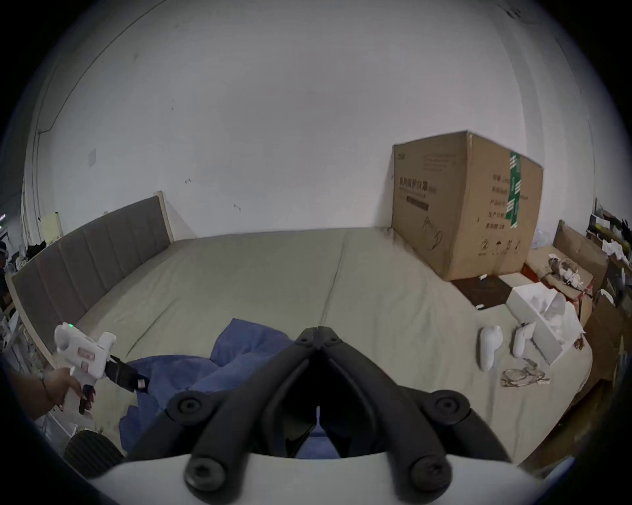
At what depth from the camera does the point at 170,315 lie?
0.435 metres

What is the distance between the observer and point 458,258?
50.1cm

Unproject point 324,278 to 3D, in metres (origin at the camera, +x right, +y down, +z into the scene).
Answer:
(0.028, 0.082, 0.600)

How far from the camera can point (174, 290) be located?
55.1cm

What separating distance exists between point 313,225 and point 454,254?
76.7 centimetres

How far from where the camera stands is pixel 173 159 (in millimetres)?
884

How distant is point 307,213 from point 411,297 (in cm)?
75.2

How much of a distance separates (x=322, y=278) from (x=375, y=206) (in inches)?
25.69

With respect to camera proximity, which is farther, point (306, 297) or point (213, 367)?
point (306, 297)

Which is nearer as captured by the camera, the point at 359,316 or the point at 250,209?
the point at 359,316

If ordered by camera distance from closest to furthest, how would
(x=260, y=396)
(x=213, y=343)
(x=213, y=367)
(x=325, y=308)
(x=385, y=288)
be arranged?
(x=260, y=396)
(x=213, y=367)
(x=213, y=343)
(x=325, y=308)
(x=385, y=288)

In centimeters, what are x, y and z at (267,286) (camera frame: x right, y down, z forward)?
(-15.2, 10.6, 57.3)

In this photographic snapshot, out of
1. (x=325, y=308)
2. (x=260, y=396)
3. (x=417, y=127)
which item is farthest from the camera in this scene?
(x=417, y=127)

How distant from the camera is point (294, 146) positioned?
90.0 centimetres

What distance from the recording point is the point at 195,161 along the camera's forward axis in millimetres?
908

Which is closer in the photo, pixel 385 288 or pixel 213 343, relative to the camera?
pixel 213 343

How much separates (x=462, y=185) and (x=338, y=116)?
29.13 inches

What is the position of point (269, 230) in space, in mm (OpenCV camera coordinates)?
(-278, -136, 1102)

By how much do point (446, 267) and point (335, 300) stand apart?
1.306ft

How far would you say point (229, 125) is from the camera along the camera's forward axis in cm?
82.8

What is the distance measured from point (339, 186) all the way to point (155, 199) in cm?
120.9

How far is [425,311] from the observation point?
0.425 meters

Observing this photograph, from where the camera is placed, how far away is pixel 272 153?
2.996 feet
